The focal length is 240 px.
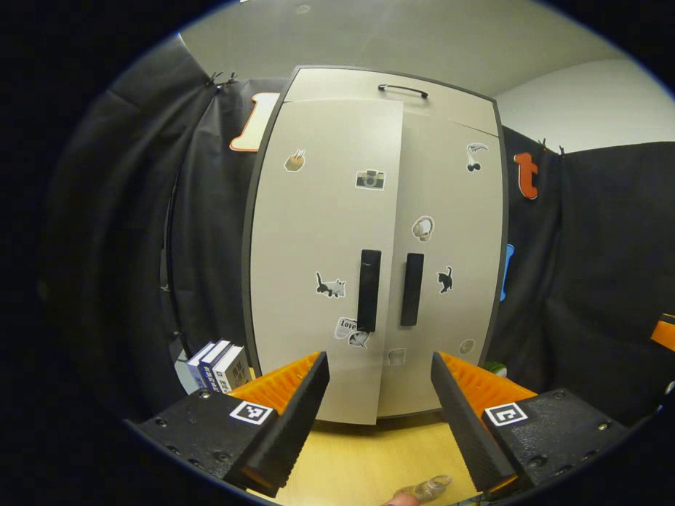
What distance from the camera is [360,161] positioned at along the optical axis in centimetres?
32.8

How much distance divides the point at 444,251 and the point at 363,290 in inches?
6.40

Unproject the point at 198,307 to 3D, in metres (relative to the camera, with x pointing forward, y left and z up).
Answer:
(0.704, 0.507, -0.211)

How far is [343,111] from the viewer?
0.33 m

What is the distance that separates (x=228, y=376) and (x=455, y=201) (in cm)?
66.8

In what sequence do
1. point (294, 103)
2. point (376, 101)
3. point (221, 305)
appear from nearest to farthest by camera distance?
point (376, 101)
point (294, 103)
point (221, 305)

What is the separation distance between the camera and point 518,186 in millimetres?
719

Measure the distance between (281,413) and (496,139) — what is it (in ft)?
1.90

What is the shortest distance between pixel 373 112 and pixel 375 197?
6.83 inches

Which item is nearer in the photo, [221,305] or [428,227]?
[428,227]

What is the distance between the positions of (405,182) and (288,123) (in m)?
0.25

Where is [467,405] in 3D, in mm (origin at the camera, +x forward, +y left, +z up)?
(67, -51, -75)

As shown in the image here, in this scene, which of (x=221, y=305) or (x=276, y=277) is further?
(x=221, y=305)

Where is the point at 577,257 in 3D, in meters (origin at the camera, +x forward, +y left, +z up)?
(0.651, -1.104, -0.025)

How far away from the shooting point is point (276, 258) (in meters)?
0.37

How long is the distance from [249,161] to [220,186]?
13.7 centimetres

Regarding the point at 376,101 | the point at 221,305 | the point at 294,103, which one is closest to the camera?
the point at 376,101

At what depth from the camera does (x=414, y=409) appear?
410mm

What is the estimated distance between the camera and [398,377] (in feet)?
1.29

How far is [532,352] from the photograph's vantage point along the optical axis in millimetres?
809

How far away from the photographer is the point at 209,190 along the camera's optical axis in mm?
698

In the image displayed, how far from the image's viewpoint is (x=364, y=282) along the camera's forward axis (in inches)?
12.73

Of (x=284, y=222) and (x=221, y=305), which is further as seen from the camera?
(x=221, y=305)
